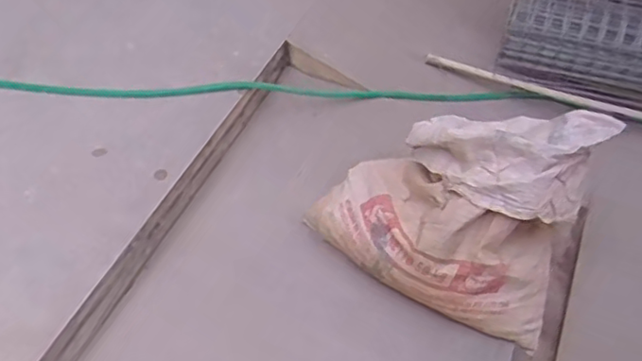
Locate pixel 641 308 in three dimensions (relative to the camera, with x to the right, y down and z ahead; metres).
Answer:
(0.755, 0.302, 1.477)

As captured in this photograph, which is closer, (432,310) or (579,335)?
(432,310)

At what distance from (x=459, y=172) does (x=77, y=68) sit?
3.559 ft

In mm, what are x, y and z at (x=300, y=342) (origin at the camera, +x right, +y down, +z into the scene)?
(-39, 306, 1192)

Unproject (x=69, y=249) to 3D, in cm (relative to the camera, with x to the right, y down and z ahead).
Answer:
(-51.8, 14.1, 131.0)

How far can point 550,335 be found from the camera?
144.6 cm

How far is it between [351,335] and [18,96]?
1.011m

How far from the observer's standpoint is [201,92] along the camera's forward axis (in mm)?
1519

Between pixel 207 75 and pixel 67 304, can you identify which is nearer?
pixel 67 304

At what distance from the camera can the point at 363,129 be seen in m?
1.521

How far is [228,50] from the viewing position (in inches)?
64.99

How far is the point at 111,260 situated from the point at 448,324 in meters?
0.684

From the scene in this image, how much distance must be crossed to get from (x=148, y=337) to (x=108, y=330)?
0.273 feet

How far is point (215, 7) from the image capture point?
5.446 ft

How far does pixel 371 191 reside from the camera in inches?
53.27

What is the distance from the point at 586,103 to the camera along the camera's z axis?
5.543 feet

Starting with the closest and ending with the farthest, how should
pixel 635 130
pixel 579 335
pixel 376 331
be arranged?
pixel 376 331 → pixel 579 335 → pixel 635 130

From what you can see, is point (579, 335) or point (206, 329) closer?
point (206, 329)

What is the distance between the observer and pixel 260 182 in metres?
1.466

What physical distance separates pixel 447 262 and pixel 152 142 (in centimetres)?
77.3

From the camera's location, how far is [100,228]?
1.334 metres

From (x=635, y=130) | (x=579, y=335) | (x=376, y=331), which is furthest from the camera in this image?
(x=635, y=130)

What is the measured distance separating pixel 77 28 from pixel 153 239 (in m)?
0.674
